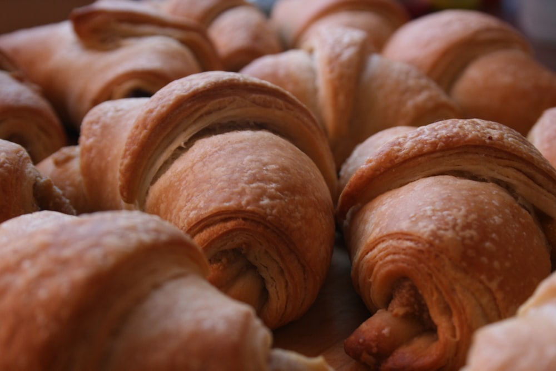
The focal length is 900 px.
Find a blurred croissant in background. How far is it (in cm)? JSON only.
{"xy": [353, 88], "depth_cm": 32.7}
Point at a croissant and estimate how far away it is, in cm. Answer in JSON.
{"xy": [223, 182], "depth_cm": 25.0}
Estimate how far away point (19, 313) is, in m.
0.197
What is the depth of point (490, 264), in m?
0.230
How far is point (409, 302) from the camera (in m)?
0.239
